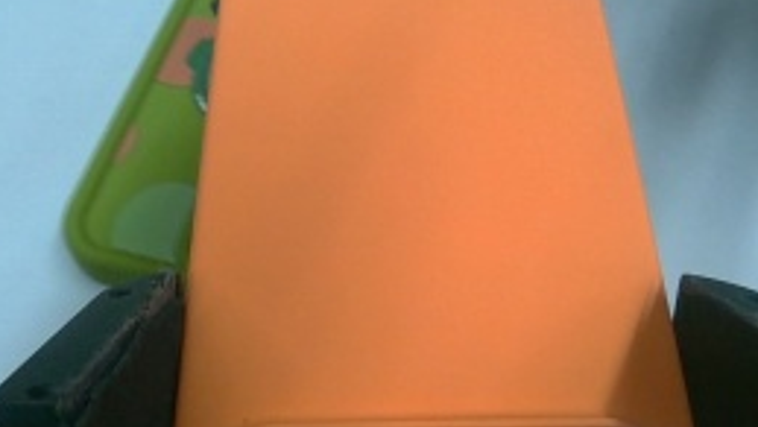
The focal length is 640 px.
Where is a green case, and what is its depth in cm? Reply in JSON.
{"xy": [133, 203], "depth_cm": 18.2}
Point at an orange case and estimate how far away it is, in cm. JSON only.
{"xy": [428, 331], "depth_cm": 8.5}
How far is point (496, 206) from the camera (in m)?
0.093
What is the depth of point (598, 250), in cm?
9.1
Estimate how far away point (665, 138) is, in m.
0.218
